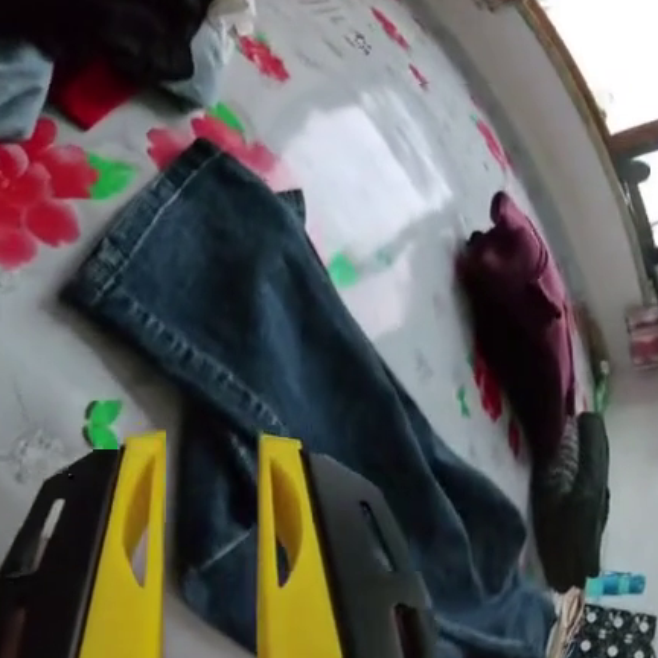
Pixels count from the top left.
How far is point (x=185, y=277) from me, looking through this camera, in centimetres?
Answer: 28.4 centimetres.
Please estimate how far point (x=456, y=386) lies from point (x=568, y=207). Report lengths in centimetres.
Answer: 157.4 centimetres.
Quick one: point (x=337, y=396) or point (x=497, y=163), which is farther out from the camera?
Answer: Point (x=497, y=163).
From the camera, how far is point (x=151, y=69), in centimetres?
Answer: 28.6 centimetres.
